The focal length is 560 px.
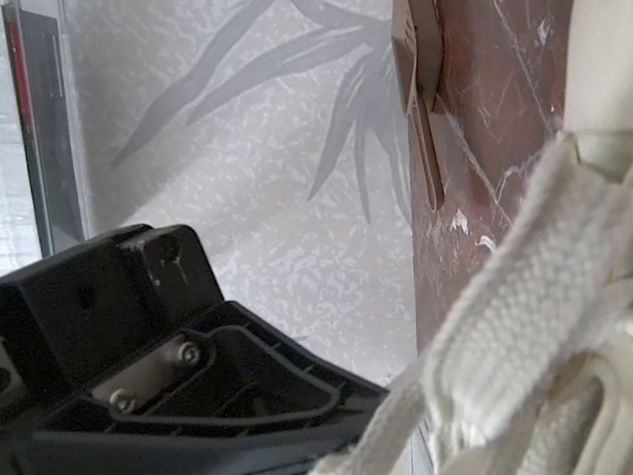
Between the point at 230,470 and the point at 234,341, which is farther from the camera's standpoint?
the point at 234,341

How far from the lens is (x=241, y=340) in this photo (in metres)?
0.179

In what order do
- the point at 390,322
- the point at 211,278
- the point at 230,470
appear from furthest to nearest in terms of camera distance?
the point at 390,322
the point at 211,278
the point at 230,470

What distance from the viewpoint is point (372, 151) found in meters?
0.683

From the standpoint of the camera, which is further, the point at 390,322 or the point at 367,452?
the point at 390,322

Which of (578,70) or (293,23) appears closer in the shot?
(578,70)

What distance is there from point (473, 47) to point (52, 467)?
11.55 inches

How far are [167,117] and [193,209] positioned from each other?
95mm

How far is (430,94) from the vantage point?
0.450 meters

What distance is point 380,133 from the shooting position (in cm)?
67.8

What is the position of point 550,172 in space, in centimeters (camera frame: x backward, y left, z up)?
(-7.7, -3.3, 0.9)

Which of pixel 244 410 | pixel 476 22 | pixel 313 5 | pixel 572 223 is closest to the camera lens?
pixel 572 223

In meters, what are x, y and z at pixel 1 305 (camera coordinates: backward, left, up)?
(-0.170, 0.074, -0.016)

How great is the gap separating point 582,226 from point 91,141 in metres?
0.670

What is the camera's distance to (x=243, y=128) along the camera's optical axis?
681 millimetres

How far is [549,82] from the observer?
23.1 cm

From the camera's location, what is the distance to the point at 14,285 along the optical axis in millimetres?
170

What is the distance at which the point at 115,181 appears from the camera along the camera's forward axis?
69.5 centimetres

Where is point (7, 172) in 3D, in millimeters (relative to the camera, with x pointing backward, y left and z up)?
(-573, 242, 50)

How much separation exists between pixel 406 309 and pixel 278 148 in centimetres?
23.8

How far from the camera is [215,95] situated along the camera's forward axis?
0.675 metres

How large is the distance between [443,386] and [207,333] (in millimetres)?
109

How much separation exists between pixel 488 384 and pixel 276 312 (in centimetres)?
65.0
